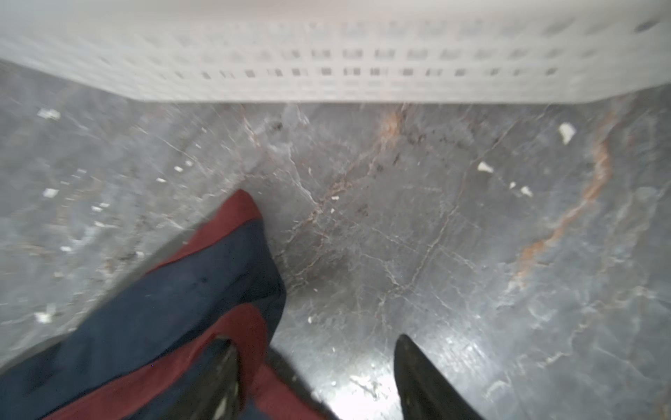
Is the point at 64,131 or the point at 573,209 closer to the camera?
the point at 573,209

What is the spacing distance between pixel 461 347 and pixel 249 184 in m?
0.15

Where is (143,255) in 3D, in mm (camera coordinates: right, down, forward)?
(-113, 27, 147)

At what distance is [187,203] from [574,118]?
0.754 feet

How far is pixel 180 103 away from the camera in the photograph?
154 mm

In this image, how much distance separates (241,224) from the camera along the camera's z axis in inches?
5.51

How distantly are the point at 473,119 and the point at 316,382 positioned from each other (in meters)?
0.17

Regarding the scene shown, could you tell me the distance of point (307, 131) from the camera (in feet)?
0.47

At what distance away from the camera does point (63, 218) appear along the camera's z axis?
0.15 meters

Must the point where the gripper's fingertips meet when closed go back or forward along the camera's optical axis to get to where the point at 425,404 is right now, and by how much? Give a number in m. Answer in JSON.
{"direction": "back", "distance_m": 0.022}

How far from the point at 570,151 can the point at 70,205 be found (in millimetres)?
306

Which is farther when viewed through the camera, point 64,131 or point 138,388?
point 64,131

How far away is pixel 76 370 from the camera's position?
140 millimetres

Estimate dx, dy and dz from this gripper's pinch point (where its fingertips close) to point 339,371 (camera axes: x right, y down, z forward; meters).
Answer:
(0.010, 0.033, 0.036)

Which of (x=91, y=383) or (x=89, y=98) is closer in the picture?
(x=91, y=383)

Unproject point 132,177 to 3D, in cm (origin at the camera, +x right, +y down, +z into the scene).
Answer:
(-12.4, -1.9, 15.3)

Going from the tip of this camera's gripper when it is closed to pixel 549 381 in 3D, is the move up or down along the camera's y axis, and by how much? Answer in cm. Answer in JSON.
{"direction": "down", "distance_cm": 3.2}

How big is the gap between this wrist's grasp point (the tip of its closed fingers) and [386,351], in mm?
55

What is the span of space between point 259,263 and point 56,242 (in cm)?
13.9

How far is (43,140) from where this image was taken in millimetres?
162

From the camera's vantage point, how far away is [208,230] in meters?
0.14

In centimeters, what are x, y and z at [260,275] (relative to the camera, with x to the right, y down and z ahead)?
(-3.7, 3.6, 13.7)

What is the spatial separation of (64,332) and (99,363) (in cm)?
3.4

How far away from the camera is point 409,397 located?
8.3cm

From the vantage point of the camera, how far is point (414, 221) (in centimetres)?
13.4
